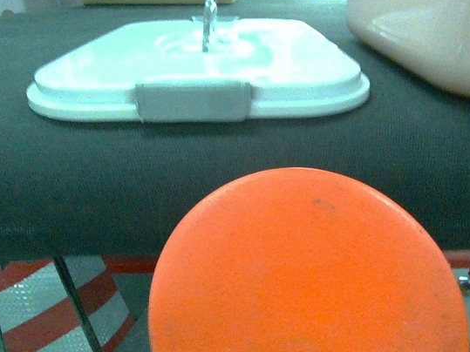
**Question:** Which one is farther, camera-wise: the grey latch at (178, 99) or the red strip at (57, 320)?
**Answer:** The red strip

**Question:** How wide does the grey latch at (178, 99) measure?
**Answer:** 2.3 cm

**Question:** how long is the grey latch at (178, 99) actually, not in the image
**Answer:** 6.4 cm

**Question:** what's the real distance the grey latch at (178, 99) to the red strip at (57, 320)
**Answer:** 56.0 cm

